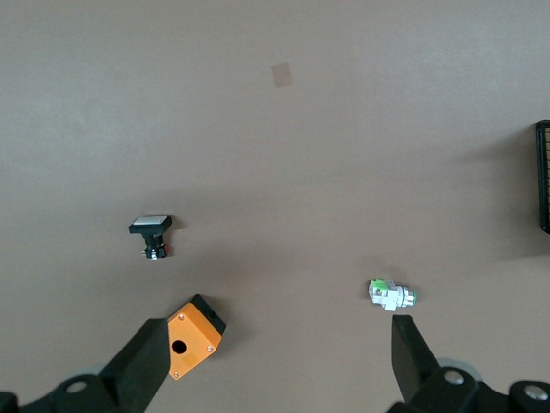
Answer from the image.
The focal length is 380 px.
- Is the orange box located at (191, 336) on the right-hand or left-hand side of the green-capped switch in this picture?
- Left.
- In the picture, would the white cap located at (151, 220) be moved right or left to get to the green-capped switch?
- Right.
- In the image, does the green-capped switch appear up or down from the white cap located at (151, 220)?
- Down.
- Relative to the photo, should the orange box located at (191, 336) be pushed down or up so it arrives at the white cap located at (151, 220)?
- Up.
